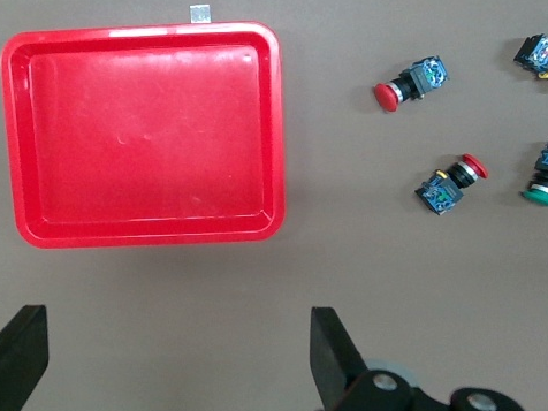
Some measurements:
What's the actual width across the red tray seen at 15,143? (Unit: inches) 13.1 inches
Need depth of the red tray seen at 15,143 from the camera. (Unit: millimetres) 543 millimetres
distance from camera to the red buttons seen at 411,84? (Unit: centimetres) 52.5 centimetres
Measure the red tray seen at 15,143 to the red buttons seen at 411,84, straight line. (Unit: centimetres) 48.1 centimetres
